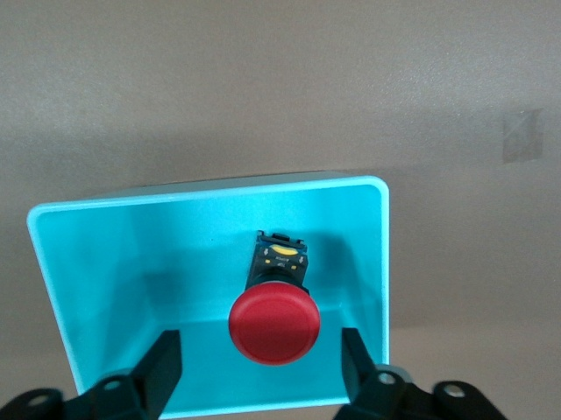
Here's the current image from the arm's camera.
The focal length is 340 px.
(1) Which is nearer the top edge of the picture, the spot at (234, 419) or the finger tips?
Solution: the finger tips
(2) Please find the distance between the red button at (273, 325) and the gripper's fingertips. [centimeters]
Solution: 3.2
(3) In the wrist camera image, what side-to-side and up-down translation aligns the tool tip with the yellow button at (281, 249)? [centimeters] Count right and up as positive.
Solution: [1.0, 4.4]
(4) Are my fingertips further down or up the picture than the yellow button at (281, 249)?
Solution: down
